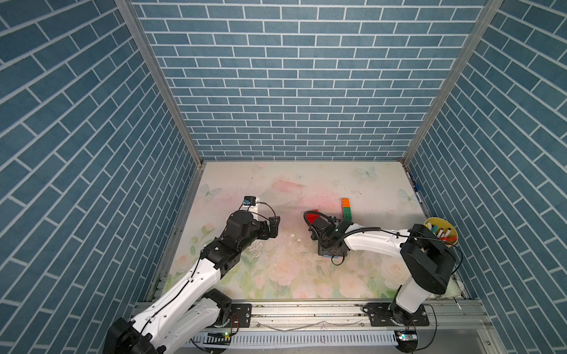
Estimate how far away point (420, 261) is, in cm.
46.0
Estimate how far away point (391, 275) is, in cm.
85.3
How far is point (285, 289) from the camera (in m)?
0.81
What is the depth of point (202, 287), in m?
0.50
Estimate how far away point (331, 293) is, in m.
0.81
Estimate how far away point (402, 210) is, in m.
1.04
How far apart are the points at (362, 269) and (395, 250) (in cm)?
41.7
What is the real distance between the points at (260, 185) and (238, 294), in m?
0.51
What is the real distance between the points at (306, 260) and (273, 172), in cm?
51.2
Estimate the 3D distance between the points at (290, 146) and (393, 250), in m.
0.81
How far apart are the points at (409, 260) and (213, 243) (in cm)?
47.7
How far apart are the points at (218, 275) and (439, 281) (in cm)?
49.6
